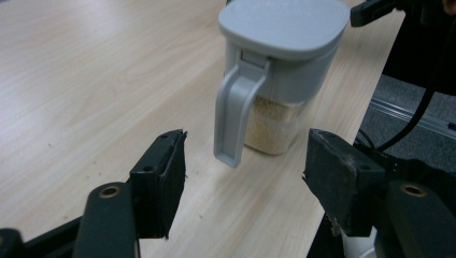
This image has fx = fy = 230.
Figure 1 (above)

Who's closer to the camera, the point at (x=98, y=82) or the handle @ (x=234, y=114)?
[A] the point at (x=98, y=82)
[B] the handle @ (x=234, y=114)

B

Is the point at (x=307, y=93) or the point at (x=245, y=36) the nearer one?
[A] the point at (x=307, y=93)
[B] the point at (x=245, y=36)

B

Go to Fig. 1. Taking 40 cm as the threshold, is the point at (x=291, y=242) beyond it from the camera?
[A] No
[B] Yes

A

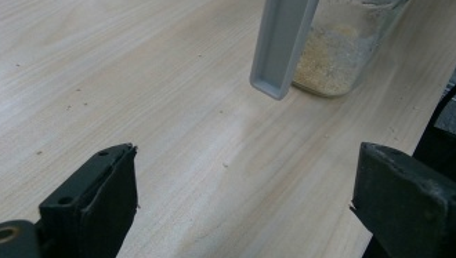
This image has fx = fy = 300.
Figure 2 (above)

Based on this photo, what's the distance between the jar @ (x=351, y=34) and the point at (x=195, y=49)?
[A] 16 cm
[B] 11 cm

B

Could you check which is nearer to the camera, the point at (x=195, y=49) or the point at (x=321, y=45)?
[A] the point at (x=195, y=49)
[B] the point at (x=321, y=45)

B

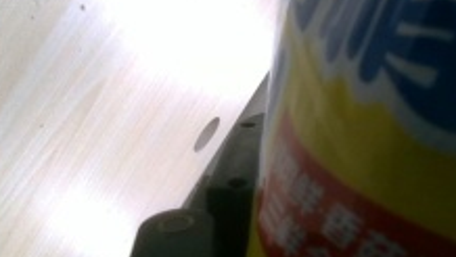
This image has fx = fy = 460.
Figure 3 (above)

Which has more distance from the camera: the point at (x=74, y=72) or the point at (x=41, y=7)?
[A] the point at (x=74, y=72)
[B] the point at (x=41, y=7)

A

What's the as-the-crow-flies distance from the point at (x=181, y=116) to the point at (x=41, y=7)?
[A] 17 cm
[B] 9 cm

A

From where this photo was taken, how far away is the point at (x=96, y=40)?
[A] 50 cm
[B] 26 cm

B

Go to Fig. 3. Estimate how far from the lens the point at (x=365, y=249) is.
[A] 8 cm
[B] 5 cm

B

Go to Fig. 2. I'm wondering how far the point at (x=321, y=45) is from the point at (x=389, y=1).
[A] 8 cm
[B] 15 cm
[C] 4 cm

C

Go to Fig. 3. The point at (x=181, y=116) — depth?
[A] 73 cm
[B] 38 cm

B

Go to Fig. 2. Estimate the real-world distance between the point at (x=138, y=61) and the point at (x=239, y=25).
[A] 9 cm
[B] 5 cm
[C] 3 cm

A

